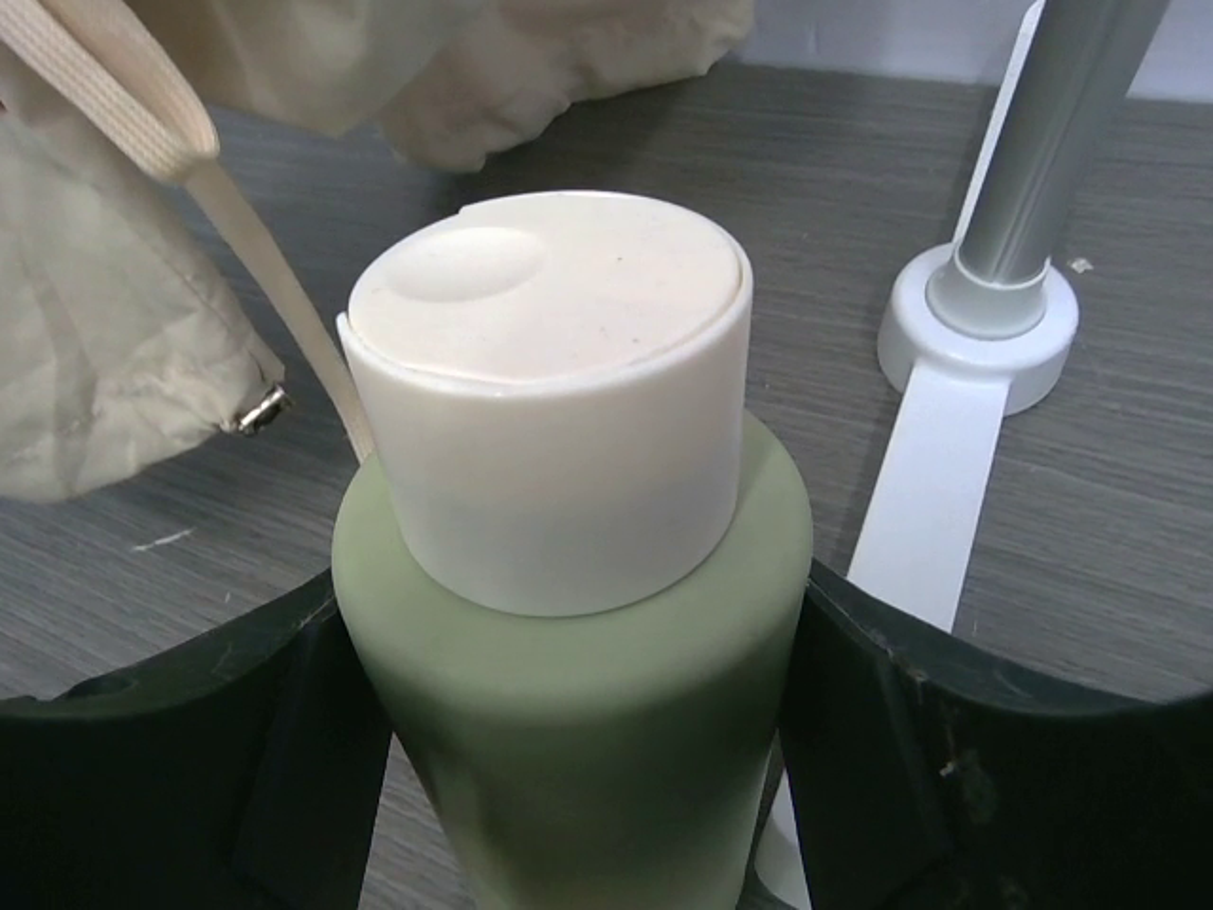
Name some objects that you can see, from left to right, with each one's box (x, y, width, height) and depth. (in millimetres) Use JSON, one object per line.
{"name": "beige fabric bag", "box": [0, 0, 752, 500], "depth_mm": 197}
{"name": "white metal stand", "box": [756, 0, 412, 910], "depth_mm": 228}

